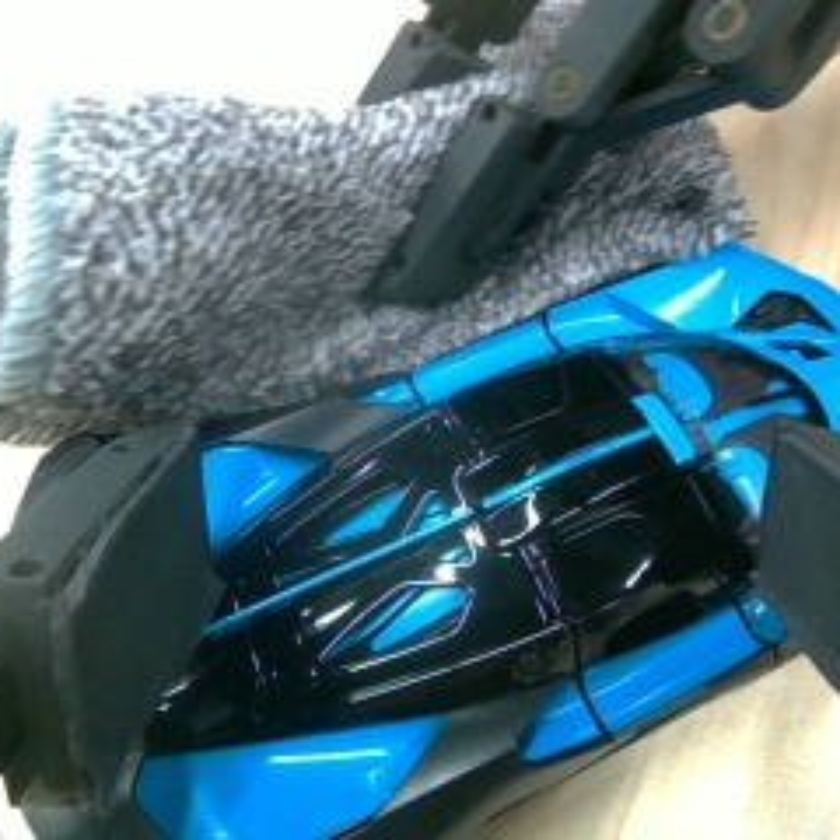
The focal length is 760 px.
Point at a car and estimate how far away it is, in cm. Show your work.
Location: (484, 516)
Opposite edges: (460, 351), (602, 753)
Apparent size = sqrt((602 - 460)^2 + (753 - 351)^2) = 426 px
Actual size ≈ 6.1 cm
Distance = focal length * actual size / apparent size = 760 * 6.1 / 426 = 10.9 cm
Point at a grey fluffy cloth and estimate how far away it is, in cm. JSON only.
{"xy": [180, 225], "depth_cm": 9.9}
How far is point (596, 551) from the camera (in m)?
0.102
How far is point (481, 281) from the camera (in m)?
0.131
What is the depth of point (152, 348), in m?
0.102
